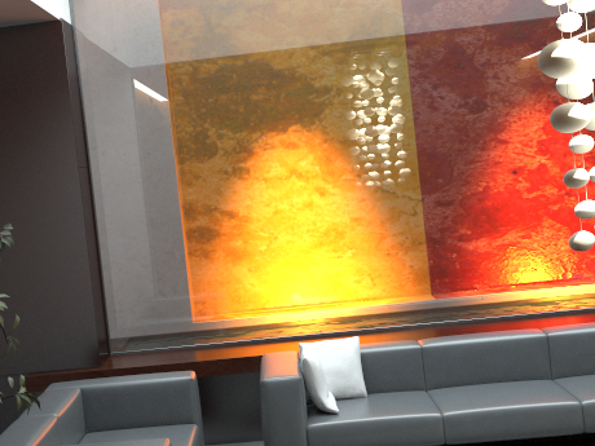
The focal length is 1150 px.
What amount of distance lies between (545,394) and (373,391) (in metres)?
1.04

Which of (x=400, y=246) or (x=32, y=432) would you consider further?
(x=400, y=246)

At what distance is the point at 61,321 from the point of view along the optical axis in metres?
7.77

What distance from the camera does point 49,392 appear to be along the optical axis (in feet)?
21.9

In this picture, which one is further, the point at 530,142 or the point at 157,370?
the point at 530,142

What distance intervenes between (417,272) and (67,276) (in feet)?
8.08

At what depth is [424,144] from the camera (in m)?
8.24

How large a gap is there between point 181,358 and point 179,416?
1.08 m

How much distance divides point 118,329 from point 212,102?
1.78 meters

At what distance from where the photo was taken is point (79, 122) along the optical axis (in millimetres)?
7994

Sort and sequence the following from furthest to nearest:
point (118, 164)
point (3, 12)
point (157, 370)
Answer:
point (118, 164)
point (157, 370)
point (3, 12)

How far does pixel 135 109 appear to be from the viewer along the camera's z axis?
818cm

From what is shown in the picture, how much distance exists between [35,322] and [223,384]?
4.45 feet

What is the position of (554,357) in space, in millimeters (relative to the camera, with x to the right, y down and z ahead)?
(1544, 817, 7237)

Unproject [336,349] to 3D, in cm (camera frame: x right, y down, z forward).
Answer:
(23, 77, 711)

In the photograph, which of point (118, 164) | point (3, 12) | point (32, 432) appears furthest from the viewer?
point (118, 164)

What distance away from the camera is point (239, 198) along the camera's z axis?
823cm

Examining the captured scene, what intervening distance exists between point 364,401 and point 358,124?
2.16m

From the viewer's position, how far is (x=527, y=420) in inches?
258

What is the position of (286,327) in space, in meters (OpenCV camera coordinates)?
(-0.08, 0.75, 8.29)

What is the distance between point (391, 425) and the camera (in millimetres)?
6542

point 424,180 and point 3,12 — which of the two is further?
point 424,180

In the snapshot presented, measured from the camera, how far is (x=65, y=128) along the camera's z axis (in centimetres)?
770
